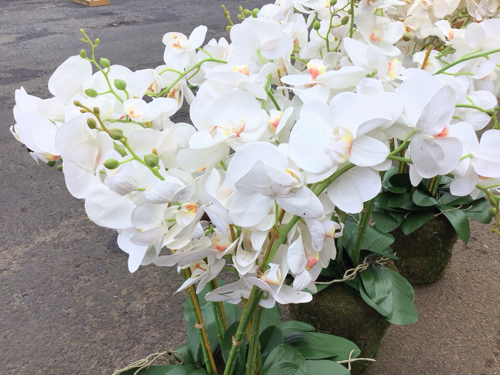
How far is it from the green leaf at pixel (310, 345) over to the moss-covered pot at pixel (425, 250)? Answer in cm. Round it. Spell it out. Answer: fifty-seven centimetres
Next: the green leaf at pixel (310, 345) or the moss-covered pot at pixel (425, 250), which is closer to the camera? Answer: the green leaf
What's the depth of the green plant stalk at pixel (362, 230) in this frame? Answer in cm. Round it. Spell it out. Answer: one hundred twenty-seven centimetres
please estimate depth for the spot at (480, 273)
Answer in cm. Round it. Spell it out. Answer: one hundred seventy-one centimetres
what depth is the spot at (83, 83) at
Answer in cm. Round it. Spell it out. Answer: eighty-two centimetres
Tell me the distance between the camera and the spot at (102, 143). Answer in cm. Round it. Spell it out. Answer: seventy-seven centimetres
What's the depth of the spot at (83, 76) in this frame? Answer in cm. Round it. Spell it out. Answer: eighty-two centimetres
